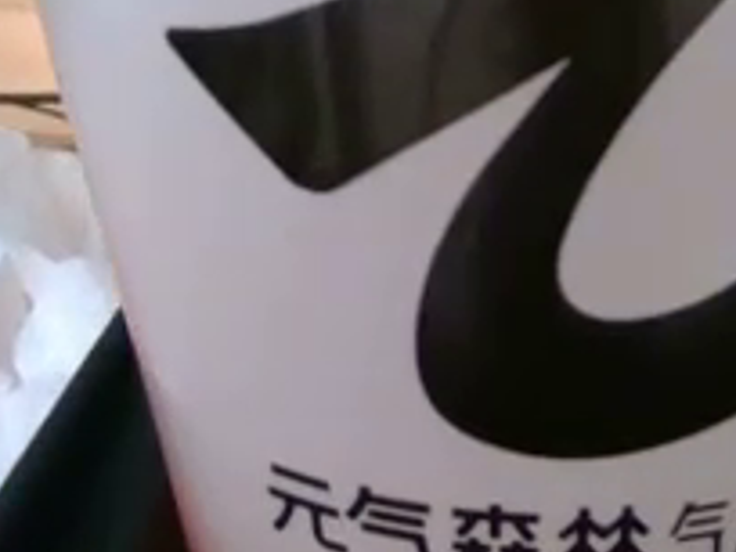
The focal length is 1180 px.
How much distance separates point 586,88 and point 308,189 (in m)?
0.015

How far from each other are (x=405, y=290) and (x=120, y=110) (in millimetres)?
19

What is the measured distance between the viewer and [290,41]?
57 millimetres

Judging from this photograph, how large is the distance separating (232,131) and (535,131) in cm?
1.6

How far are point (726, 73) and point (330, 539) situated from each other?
0.039 meters

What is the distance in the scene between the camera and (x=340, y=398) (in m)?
0.068

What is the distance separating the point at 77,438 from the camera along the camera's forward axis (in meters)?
0.094

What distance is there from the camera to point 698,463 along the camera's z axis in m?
0.068

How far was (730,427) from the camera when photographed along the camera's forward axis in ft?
0.218

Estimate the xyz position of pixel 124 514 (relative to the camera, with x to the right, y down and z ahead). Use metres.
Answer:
(-0.018, 0.018, 0.088)

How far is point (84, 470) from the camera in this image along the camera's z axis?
0.302ft

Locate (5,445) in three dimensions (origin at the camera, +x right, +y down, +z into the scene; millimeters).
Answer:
(-100, 47, 325)

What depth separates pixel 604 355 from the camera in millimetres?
63

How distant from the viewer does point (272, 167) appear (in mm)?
61

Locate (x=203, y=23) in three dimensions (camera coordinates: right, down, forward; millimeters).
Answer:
(-8, -12, 58)

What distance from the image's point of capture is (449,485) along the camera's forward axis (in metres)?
0.069
